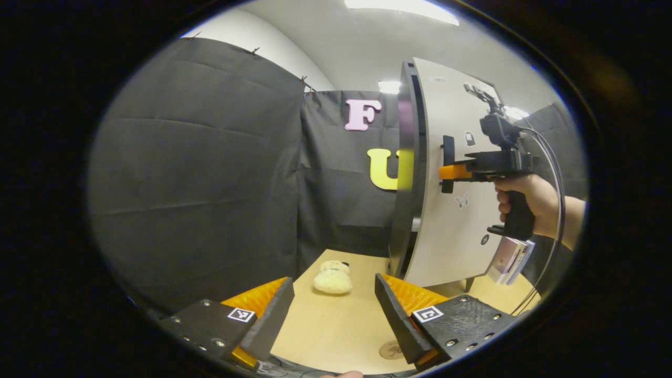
lens-to-spot at pixel 332,167 distance	111.9 centimeters
farther target (the spot at pixel 191,195, the spot at pixel 249,296)	The spot at pixel 191,195
Distance (the spot at pixel 268,310, the spot at pixel 327,218)	103.8 centimeters
nearer to lens (the spot at pixel 337,253 / the spot at pixel 327,218)	The spot at pixel 337,253
farther item, the spot at pixel 268,310 vs the spot at pixel 353,194	The spot at pixel 353,194
